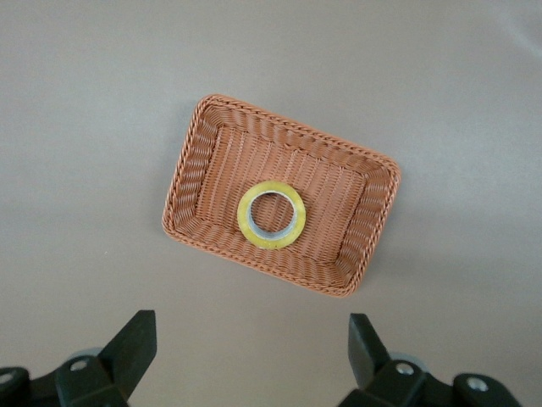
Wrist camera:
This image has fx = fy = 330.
Still short of the wicker basket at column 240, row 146 after the jaws advance 17cm straight ahead? Answer in JSON.
=> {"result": true}
How much lateral travel brings the tool tip in line with the wicker basket, in centimeters? Answer in JSON. Count right as positive.
=> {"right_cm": -4.9}
how about the wicker basket, up or down from the tool axis in the gripper cam? Answer in JSON.
=> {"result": "up"}
